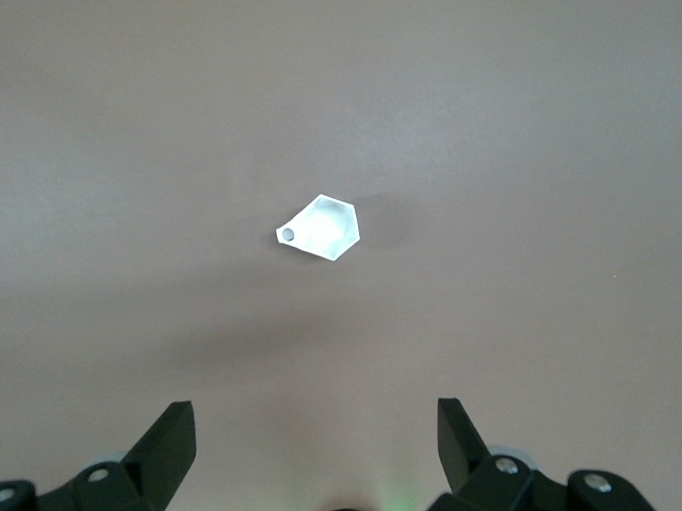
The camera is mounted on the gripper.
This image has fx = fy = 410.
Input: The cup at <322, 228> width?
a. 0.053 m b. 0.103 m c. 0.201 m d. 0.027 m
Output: b
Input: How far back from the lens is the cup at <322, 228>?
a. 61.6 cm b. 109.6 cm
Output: a
